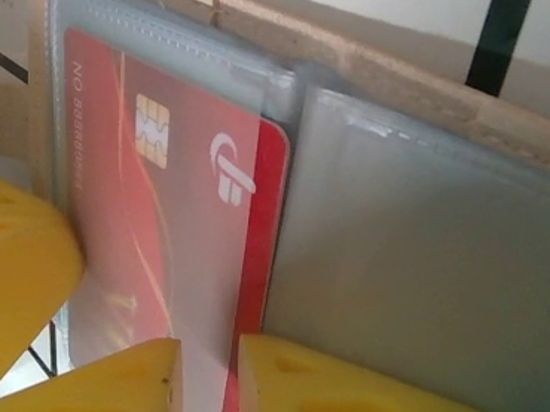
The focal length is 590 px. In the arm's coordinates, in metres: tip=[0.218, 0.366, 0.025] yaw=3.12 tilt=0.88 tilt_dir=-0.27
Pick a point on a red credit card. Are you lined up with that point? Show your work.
Red credit card: pixel (176, 171)
Spot straight below the gripper: (234, 354)
Gap right in the picture: about -0.013 m
Gap up in the picture: about 0.029 m
Picture right, in the arm's axes = (cos(yaw), sin(yaw)) = (cos(3.12), sin(3.12)) = (-1.000, 0.022)
Picture up, in the arm's axes = (-sin(yaw), cos(yaw)) = (-0.022, -1.000)
Move = gap right * picture right + gap up * picture up = -0.013 * (-1.000, 0.022) + 0.029 * (-0.022, -1.000) = (0.012, -0.029) m
Goal = tip + move = (0.218, 0.366) + (0.012, -0.029) = (0.230, 0.337) m
Length of the move = sqrt(0.012^2 + (-0.029)^2) = 0.031 m
Lined up (within 0.02 m)? 0.031 >= 0.02, so no
